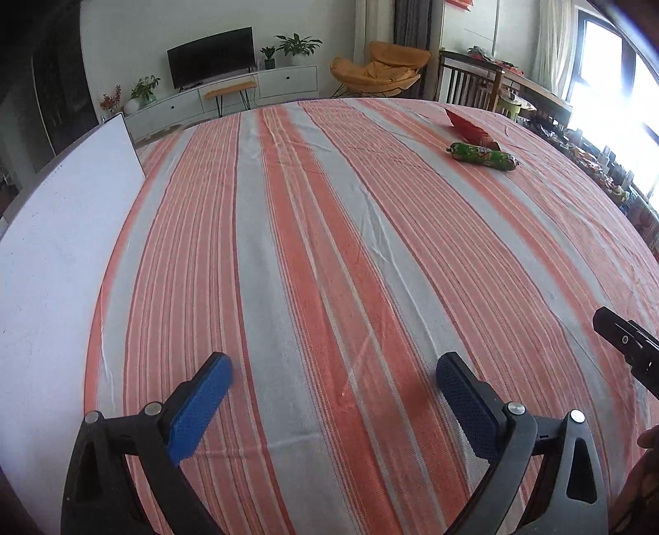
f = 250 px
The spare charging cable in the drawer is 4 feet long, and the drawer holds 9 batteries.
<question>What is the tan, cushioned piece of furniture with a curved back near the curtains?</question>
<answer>It is a lounge chair.</answer>
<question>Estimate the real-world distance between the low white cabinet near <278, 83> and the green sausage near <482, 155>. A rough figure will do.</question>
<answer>roughly 102 inches</answer>
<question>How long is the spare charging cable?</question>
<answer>4 feet</answer>
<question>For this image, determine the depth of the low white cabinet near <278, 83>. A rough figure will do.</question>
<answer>roughly 75 inches</answer>
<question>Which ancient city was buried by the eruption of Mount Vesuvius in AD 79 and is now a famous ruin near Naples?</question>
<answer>Pompeii</answer>
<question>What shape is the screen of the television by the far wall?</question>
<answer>The television screen is rectangular.</answer>
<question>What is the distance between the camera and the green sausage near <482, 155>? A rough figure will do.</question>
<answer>roughly 9 inches</answer>
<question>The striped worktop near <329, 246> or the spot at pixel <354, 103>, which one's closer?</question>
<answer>the striped worktop near <329, 246></answer>
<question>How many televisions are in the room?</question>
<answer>Just one</answer>
